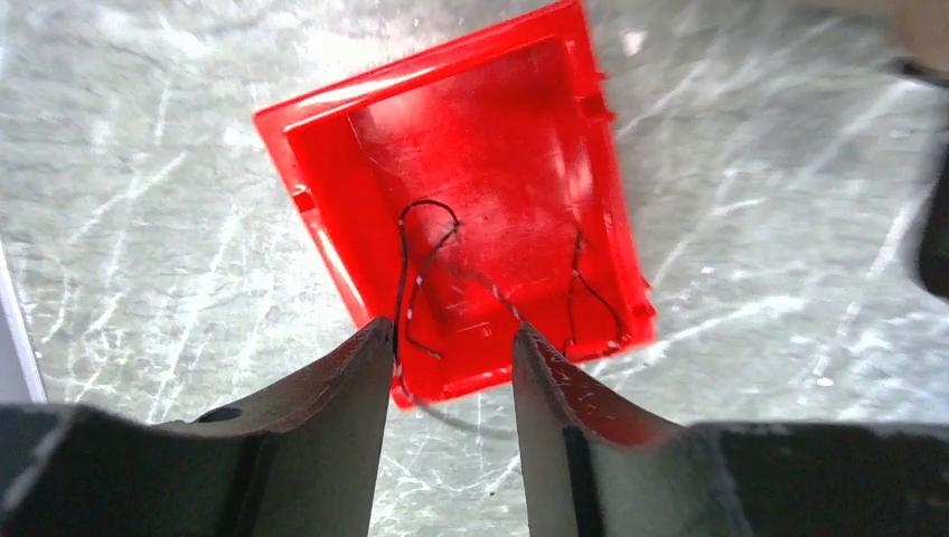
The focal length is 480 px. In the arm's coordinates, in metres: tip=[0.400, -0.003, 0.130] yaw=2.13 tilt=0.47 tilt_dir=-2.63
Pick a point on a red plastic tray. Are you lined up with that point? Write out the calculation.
Red plastic tray: pixel (469, 128)
Where the gripper would land: (458, 210)
Gap right in the picture ≈ 0.006 m
Gap up in the picture ≈ 0.045 m
Picture right, in the arm's axes = (cos(yaw), sin(yaw)) = (cos(2.13), sin(2.13)) = (-0.531, 0.848)
Picture up, in the arm's axes = (-sin(yaw), cos(yaw)) = (-0.848, -0.531)
Move = gap right × picture right + gap up × picture up = 0.006 × (-0.531, 0.848) + 0.045 × (-0.848, -0.531) = (-0.041, -0.019) m
New position = tip + move = (0.400, -0.003) + (-0.041, -0.019) = (0.359, -0.022) m
Distance to move = √((-0.041)² + (-0.019)²) = 0.045 m
Lined up (within 0.02 m)? 0.045 ≥ 0.02, so no
